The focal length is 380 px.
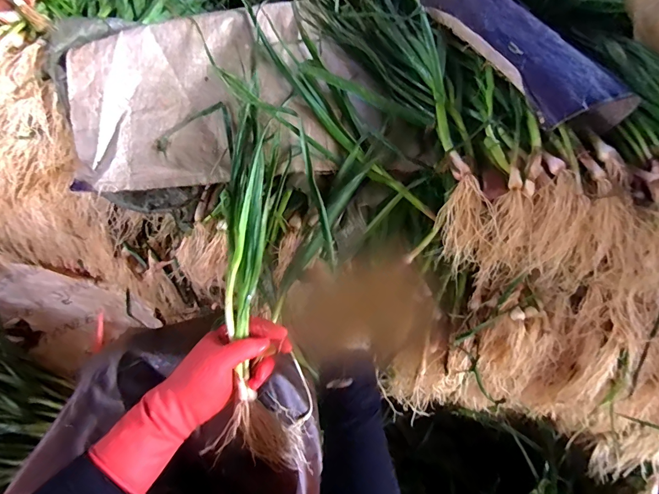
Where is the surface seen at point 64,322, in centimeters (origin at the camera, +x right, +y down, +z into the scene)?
(-55.0, 15.7, 80.5)

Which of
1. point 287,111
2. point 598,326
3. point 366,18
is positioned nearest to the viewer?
point 598,326

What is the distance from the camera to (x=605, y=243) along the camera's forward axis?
0.44m

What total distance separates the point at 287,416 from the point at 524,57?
562mm

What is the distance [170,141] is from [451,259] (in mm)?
428

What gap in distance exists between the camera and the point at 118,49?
1.871ft

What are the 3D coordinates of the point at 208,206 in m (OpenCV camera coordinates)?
(-0.168, -0.057, 0.533)

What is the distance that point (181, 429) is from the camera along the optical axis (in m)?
0.39

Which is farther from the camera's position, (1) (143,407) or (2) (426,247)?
(2) (426,247)

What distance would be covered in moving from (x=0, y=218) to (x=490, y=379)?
77.7 centimetres

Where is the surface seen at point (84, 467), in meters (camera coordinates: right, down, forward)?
(-0.225, 0.202, 0.355)

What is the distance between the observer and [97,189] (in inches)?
20.84

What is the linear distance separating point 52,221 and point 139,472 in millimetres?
432

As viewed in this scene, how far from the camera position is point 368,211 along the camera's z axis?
1.799 ft

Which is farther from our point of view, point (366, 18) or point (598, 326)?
point (366, 18)

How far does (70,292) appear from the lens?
794 mm

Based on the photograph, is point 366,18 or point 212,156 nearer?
point 212,156

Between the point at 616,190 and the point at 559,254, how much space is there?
91 mm

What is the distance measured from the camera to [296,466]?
0.45m

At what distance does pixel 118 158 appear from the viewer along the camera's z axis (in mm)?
545

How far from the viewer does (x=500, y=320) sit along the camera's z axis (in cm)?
46.5

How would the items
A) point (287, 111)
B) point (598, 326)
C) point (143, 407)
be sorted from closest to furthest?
point (143, 407) < point (598, 326) < point (287, 111)

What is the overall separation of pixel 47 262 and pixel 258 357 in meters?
0.60
